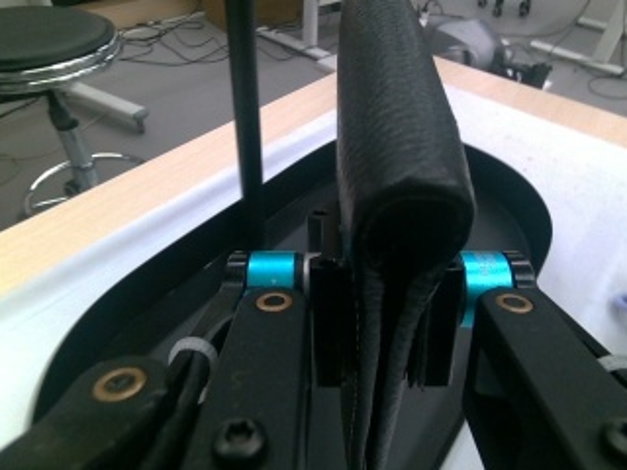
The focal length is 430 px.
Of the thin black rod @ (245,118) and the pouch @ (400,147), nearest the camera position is the pouch.
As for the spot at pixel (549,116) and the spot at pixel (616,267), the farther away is the spot at pixel (549,116).
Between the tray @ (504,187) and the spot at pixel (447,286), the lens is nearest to the spot at pixel (447,286).
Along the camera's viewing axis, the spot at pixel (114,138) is 146.0 cm out.
